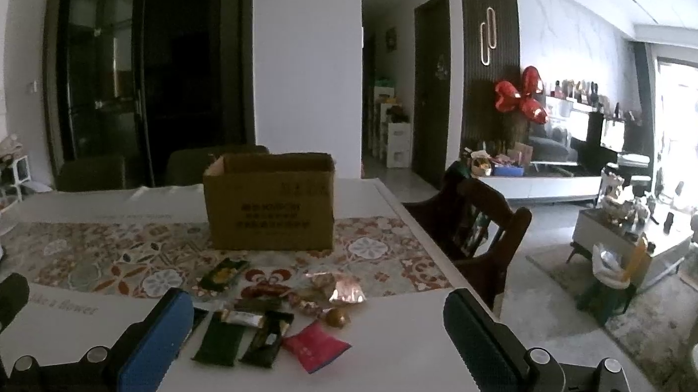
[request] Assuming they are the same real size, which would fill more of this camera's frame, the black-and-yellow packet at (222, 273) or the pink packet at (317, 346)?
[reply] The pink packet.
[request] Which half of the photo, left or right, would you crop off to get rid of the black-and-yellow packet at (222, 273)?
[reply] Left.
